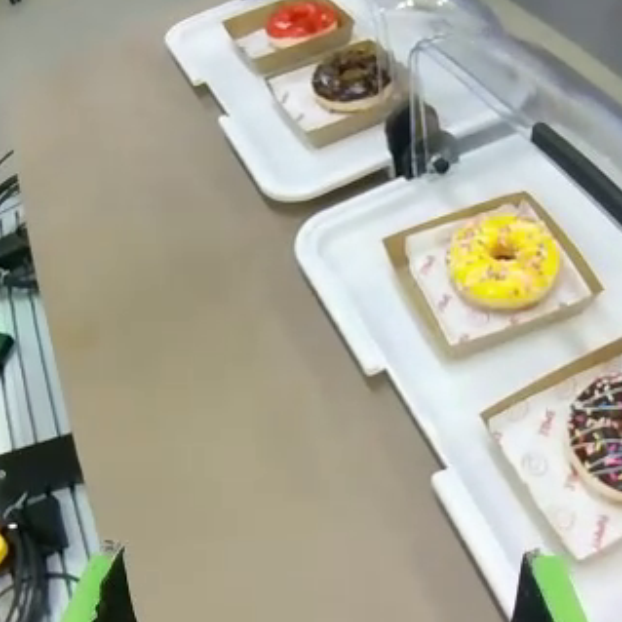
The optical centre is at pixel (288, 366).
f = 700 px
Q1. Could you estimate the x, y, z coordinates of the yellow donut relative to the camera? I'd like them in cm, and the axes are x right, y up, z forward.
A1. (18.2, 9.8, 57.9)

